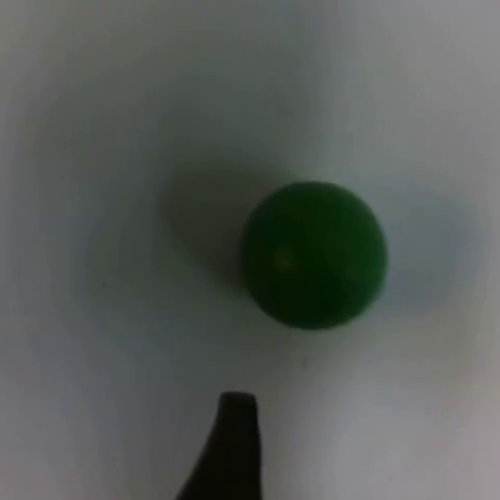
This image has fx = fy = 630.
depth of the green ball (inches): 6.7
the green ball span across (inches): 1.6
